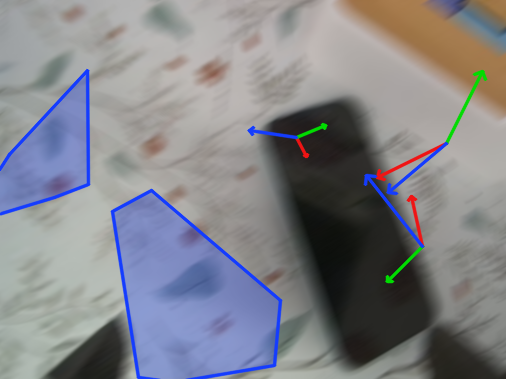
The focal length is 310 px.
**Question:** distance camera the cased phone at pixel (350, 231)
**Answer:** 7.8 in

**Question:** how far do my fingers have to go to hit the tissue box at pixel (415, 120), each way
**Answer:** 3.7 in to the right, 0.7 in up, 5.8 in forward

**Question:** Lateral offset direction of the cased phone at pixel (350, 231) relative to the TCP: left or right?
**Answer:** right

